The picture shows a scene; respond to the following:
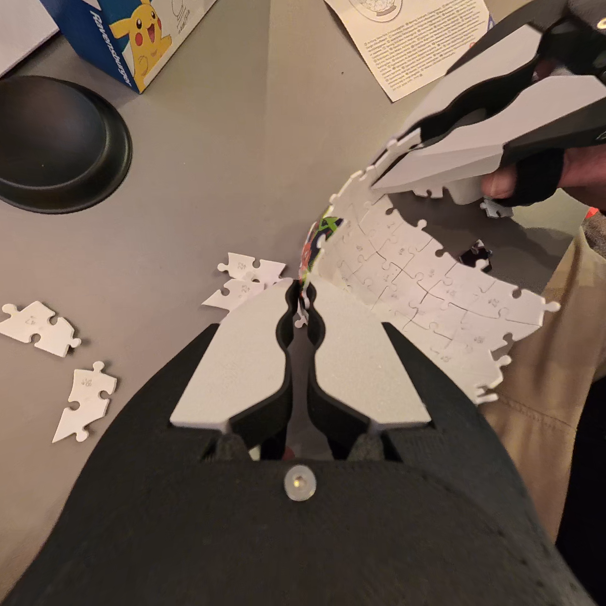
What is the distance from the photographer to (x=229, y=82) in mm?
196

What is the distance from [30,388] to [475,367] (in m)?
0.257

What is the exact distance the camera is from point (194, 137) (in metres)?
0.187

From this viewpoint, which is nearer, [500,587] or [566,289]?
[500,587]

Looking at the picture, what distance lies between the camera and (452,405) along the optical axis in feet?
0.221

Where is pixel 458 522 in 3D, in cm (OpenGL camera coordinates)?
(2.6, -3.7, -4.5)

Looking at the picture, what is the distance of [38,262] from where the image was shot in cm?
16.1

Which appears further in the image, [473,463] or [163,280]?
[163,280]

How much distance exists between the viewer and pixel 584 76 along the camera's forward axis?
0.117 meters

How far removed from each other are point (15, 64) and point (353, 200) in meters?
0.233

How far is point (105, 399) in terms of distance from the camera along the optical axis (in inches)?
6.35

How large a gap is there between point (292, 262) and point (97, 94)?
0.572 feet

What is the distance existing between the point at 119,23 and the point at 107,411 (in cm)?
22.3

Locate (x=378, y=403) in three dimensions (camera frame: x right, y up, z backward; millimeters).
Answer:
(19, -26, -68)

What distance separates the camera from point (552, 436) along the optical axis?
0.221 m

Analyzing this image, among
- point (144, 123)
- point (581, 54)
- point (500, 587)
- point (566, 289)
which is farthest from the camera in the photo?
point (566, 289)

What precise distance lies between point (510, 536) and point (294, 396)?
146 mm

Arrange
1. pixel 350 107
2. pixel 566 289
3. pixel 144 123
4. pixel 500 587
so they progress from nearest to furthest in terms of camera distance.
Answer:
pixel 500 587, pixel 144 123, pixel 350 107, pixel 566 289

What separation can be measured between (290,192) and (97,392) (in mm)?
183

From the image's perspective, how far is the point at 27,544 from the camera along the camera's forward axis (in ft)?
0.484

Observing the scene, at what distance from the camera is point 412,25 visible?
0.233 metres

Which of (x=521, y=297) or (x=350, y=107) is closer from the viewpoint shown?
(x=521, y=297)

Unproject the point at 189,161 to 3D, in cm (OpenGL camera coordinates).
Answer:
(-8.1, 10.1, -18.5)
